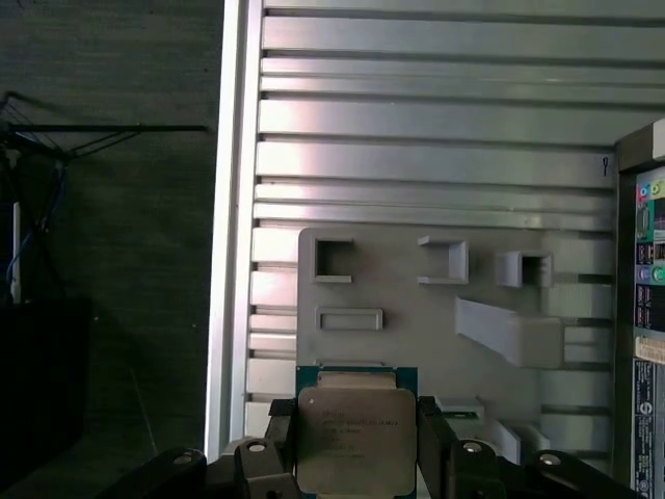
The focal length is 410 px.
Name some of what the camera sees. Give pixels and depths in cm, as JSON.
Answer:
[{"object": "cpu", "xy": [355, 438], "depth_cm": 14.8}, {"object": "grey tray", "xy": [416, 313], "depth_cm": 36.7}]

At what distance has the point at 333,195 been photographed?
1.246ft

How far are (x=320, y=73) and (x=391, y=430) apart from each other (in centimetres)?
33.3

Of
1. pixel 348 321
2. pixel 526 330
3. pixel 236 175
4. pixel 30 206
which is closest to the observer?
pixel 526 330

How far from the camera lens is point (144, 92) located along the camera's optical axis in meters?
1.26

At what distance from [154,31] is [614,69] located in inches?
51.88

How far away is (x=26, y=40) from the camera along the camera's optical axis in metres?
1.28

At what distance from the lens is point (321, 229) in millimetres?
346

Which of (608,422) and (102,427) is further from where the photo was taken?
(102,427)

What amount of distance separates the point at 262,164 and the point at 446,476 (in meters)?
0.32

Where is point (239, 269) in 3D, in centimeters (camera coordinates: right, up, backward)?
(-8.3, -1.5, -37.9)

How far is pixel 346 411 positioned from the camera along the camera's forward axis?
14.9 cm

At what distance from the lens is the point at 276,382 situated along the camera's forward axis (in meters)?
0.37

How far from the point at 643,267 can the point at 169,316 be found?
1167mm

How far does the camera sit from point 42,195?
121.0 cm

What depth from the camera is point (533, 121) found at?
1.237 feet

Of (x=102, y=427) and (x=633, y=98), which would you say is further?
(x=102, y=427)

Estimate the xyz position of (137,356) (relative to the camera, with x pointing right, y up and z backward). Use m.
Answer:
(-0.574, -0.305, -1.222)
